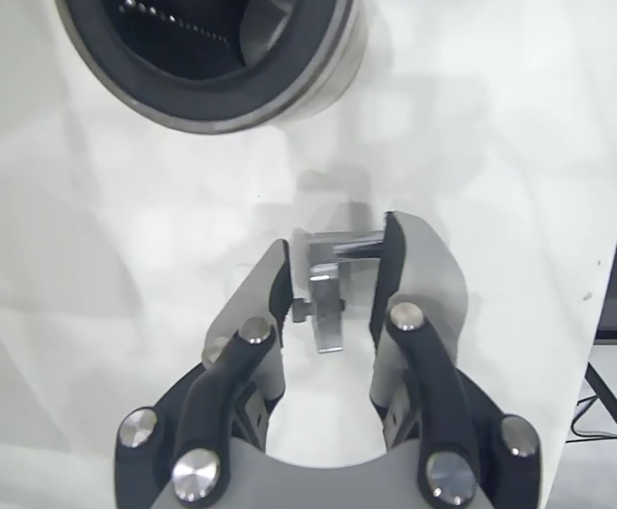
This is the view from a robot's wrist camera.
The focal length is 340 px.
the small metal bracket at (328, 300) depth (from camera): 11.3 cm
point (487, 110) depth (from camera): 10.4 cm
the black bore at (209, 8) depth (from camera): 8.6 cm
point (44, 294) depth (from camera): 17.8 cm
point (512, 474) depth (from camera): 6.0 cm
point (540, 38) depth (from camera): 9.2 cm
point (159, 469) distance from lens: 6.6 cm
